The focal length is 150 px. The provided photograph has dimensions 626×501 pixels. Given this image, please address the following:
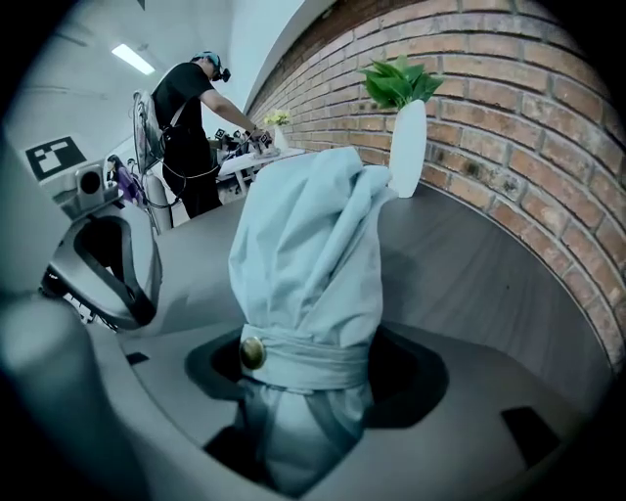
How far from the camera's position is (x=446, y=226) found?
223mm

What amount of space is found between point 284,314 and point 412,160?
0.36 metres

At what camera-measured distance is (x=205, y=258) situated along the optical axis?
258mm

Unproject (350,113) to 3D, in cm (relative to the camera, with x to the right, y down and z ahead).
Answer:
(15.0, -54.4, 46.0)

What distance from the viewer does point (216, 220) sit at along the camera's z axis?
0.36m

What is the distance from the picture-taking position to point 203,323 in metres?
0.16

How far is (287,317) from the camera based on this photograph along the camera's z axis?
6.3 centimetres

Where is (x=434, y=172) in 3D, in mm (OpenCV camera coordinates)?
(334, -209, 312)

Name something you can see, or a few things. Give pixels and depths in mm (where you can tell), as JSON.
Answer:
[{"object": "person", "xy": [190, 117]}, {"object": "snap button", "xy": [251, 352], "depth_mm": 59}, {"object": "cloth", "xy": [308, 254], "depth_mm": 66}]

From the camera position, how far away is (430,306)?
0.14 metres

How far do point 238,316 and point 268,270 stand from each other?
14.7 centimetres

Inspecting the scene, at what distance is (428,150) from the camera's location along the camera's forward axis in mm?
296

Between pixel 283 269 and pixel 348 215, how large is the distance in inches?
1.54

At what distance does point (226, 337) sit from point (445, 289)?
22.8cm

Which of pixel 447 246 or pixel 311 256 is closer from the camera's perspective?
pixel 311 256

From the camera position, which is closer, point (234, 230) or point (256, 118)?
point (234, 230)

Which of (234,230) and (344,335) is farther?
(234,230)

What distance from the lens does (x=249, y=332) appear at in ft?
0.21
